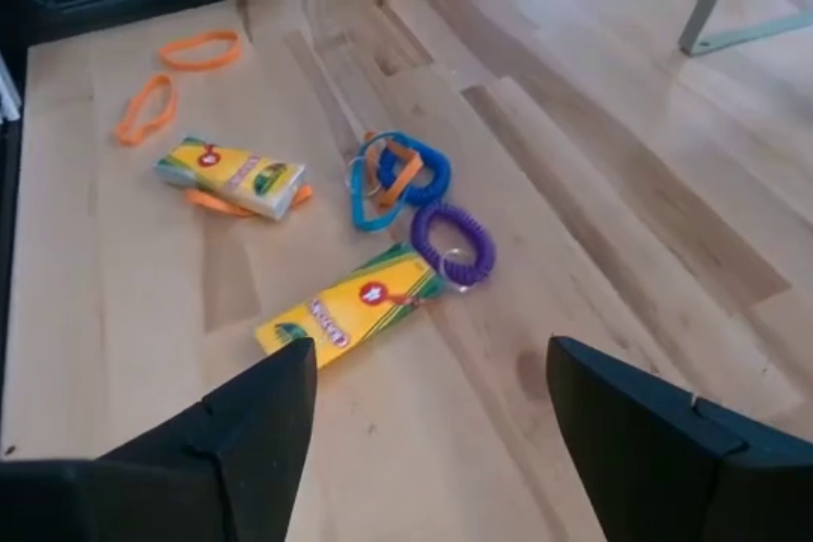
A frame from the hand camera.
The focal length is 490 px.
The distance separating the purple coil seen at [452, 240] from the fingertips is 183mm.
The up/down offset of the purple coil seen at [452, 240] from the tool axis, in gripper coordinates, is 29mm down.
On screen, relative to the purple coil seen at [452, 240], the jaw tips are lower.
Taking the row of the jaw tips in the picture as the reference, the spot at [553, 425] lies below it.
